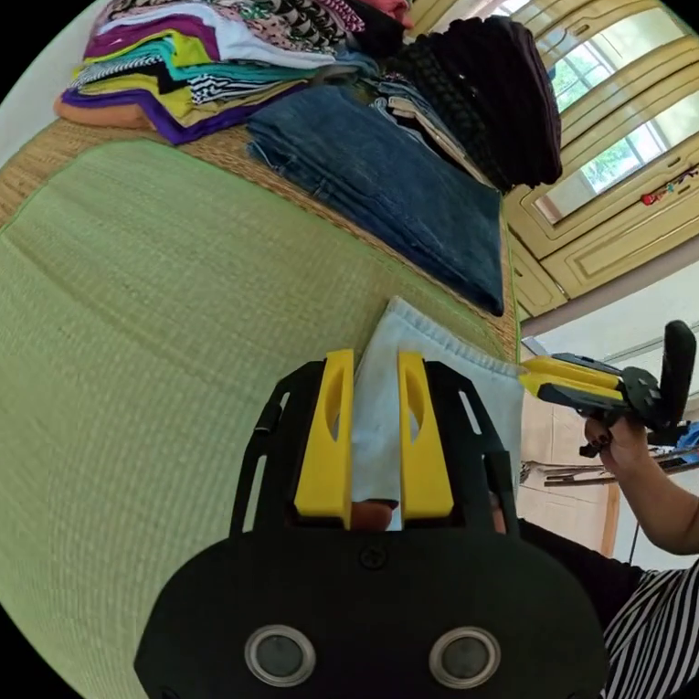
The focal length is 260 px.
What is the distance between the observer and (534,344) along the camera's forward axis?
1.455 metres

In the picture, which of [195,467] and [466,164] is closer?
[195,467]

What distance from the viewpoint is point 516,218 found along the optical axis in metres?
0.910

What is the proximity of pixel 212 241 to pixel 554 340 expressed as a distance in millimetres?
1851

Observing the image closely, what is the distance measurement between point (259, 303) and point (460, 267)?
241mm

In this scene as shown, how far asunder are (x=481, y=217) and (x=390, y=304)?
0.304m

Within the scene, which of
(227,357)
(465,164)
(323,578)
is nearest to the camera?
(323,578)

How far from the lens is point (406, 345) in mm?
251

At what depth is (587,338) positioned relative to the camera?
1197 millimetres

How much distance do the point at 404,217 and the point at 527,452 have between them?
1.537 metres

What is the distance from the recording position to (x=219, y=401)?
0.180 m

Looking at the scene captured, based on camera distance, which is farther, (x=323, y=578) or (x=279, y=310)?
(x=279, y=310)

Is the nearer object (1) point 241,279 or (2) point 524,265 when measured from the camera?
(1) point 241,279

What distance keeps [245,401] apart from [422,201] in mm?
338

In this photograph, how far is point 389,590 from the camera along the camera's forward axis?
0.123 feet

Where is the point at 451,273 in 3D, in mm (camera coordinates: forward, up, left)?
(305, 99, -129)

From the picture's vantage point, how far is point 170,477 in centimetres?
14.6

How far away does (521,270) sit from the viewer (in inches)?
44.28

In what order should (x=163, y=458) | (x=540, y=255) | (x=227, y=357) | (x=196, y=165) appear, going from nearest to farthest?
(x=163, y=458) < (x=227, y=357) < (x=196, y=165) < (x=540, y=255)

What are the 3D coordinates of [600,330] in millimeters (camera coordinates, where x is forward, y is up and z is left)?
(1088, 147, -1526)

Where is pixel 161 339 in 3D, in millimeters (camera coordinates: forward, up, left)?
(176, 10, 151)

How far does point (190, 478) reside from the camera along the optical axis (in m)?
0.152

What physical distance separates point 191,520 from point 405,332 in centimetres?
25.2
